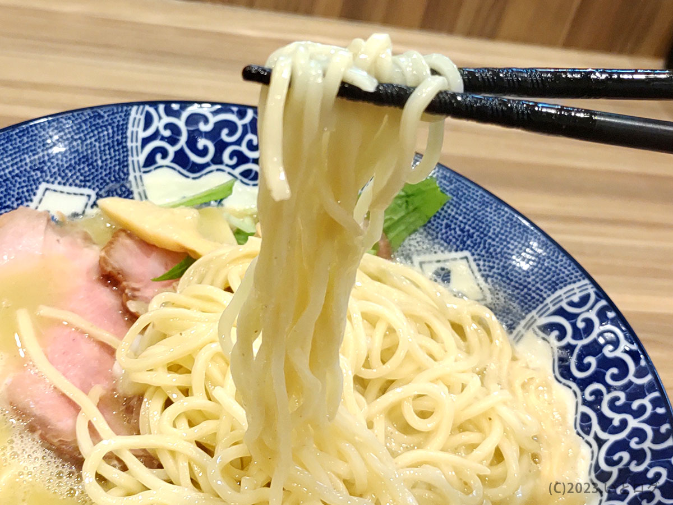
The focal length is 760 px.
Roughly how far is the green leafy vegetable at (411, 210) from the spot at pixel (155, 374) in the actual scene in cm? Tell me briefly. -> Around 8.4 centimetres, point to point.
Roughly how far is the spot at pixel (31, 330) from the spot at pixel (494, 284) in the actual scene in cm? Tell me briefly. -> Around 11.6 centimetres, point to point.
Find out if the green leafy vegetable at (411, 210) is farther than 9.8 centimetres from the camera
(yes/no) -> Yes
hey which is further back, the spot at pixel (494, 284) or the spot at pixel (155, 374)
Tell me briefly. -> It's the spot at pixel (494, 284).
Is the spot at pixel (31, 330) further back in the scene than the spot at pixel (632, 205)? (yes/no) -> No
